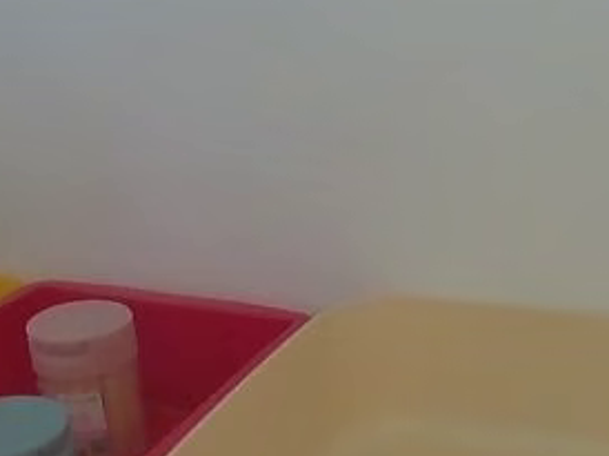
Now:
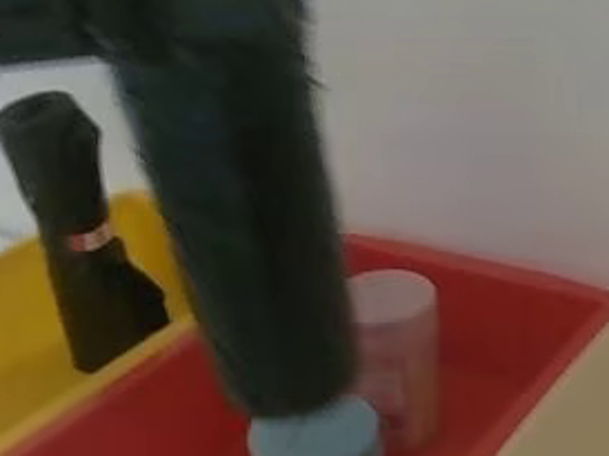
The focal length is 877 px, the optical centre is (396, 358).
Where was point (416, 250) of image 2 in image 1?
[117, 288]
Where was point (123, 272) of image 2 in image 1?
out of view
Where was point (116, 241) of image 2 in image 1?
out of view
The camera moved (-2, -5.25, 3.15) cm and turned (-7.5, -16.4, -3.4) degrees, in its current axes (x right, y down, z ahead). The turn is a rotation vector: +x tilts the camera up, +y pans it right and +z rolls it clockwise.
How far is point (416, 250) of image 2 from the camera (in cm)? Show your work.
In image 1: (117, 288)
Lens distortion: small
Corrected for the turn = (117, 288) rotated by (7.5, 16.4, 3.4) degrees = (382, 167)
Shift in y = 167 - 250 = -83 px
Pixels from centre = 167 - 358 = -191 px
Depth = (focal length × move down - pixels from centre × move ahead) / shift = (877 × (-5.25) - (-191) × 3.15) / (-83) = (-4604.25 - (-601.65)) / (-83) = -4002.6 / (-83) = 48.2 cm
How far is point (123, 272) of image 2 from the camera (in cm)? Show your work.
In image 1: out of view, so can't triangulate
Depth ≈ 50.5 cm
